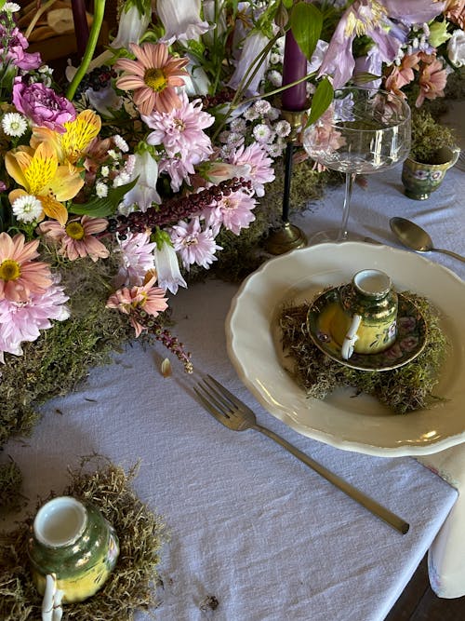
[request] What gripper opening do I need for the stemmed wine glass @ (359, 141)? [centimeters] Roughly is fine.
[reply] 8 cm.
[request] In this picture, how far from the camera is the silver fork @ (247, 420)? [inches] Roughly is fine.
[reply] 28 in.
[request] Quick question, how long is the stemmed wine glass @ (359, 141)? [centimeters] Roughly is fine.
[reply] 15 cm.
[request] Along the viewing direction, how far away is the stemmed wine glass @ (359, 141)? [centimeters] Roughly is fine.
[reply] 83 cm.
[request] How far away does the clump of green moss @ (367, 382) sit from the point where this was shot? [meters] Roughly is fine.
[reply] 0.72 m.
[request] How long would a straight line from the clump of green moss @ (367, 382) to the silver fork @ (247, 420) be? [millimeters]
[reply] 96 mm.
